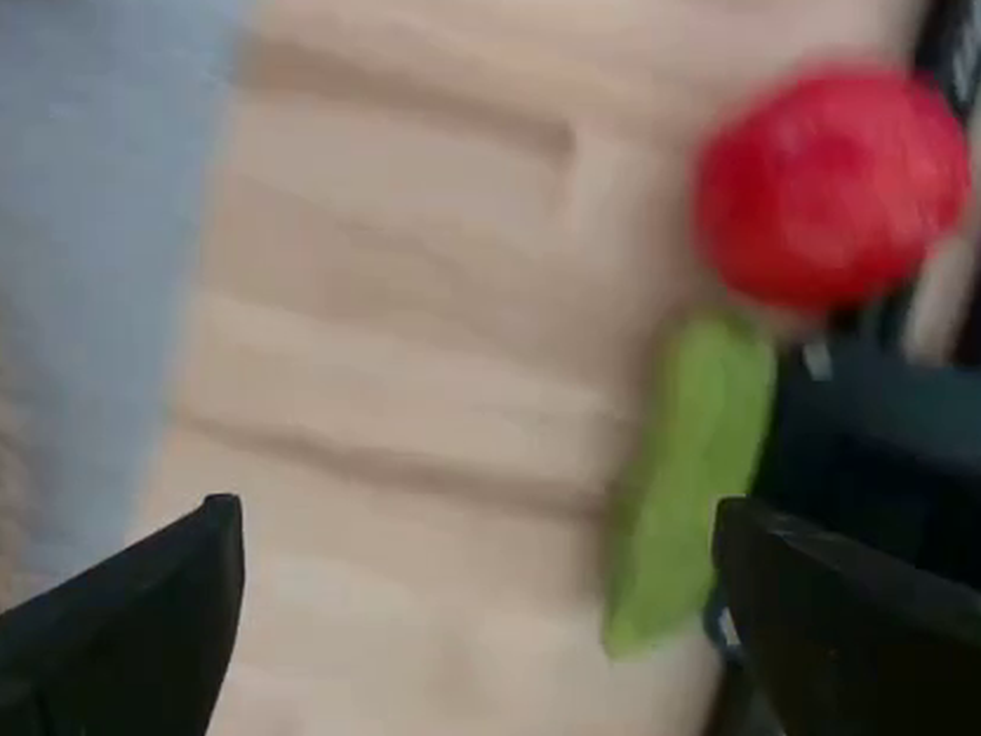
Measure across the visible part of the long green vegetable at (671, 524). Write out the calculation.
True size ~ 12.8 cm
Edge pixels: (630, 656), (737, 314)
Size in the image = sqrt((737 - 630)**2 + (656 - 314)**2) = 358 px
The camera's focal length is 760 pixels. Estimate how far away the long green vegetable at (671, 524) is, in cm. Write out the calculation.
Distance = focal length * true size / size in the image = 760 * 12.8 / 358 = 27.2 cm
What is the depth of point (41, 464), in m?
0.280
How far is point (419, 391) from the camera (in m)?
0.289
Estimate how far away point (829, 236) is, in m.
0.230
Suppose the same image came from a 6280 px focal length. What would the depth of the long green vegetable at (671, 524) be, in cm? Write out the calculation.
Distance = focal length * true size / size in the image = 6280 * 12.8 / 358 = 224.5 cm
